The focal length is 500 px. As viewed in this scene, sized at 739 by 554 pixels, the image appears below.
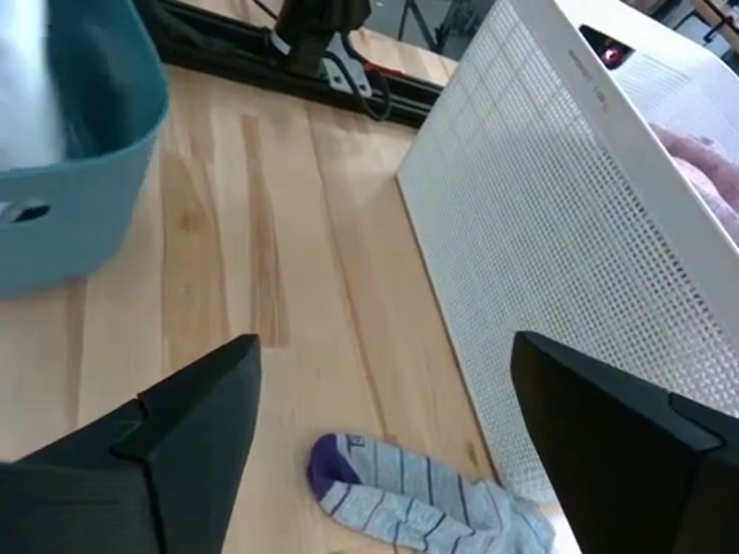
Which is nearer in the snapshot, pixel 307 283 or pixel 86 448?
pixel 86 448

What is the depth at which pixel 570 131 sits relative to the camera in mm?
319

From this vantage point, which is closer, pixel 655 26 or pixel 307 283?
pixel 307 283

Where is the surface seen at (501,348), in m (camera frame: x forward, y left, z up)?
(0.364, -0.094, -0.052)

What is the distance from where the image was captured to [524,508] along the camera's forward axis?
0.34m

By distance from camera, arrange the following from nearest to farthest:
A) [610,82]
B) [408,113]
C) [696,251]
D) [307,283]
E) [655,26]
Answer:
[696,251], [610,82], [307,283], [655,26], [408,113]

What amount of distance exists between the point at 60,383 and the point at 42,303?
50 mm

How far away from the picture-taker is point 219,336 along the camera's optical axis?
32.2 centimetres

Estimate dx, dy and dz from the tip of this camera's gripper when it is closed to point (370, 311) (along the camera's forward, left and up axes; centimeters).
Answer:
(28.6, 0.6, -0.8)

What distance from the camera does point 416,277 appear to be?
442 millimetres

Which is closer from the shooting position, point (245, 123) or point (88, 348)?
point (88, 348)

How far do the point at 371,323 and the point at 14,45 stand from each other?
275mm

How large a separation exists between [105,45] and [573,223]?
0.31 meters

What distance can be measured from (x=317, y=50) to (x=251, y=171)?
0.493 ft

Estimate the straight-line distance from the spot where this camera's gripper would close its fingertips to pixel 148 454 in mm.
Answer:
60

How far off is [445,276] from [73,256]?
10.99 inches

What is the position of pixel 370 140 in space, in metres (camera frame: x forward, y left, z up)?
(0.522, 0.000, 0.142)

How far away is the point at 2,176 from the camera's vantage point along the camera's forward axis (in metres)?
0.19

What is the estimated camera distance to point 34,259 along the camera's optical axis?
0.23 meters

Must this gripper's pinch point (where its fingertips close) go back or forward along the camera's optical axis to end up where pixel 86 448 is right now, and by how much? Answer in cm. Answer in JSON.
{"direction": "back", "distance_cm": 4.9}

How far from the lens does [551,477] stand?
0.09 meters

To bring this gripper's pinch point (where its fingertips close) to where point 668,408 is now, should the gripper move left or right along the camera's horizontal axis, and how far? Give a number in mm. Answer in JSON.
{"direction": "right", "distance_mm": 35}

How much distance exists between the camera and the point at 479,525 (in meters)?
0.32

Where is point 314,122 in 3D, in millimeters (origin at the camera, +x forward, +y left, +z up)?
(494, 54, 153)

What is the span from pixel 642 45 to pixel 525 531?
441 millimetres

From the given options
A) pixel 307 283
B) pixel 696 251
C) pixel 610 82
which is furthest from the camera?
pixel 307 283

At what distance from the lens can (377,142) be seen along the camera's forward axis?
0.53m
